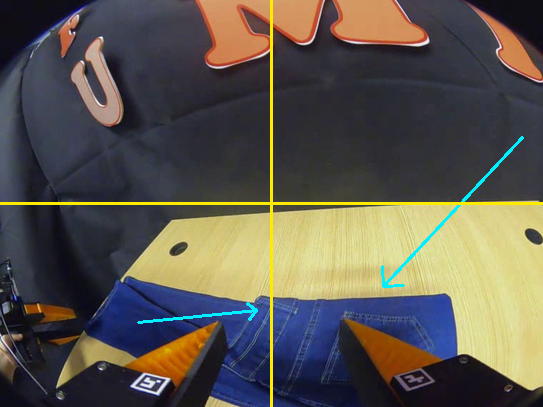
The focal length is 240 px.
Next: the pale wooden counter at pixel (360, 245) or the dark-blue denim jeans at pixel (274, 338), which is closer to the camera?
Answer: The dark-blue denim jeans
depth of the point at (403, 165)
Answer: 15.1 in
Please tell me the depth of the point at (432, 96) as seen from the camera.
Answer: 10.6 in
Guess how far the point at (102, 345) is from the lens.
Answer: 11.5 in
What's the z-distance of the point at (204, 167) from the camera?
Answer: 20.6 in
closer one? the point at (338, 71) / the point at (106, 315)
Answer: The point at (338, 71)
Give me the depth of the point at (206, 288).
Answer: 16.6 in
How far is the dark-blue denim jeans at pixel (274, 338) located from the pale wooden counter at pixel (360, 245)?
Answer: 10.0 in
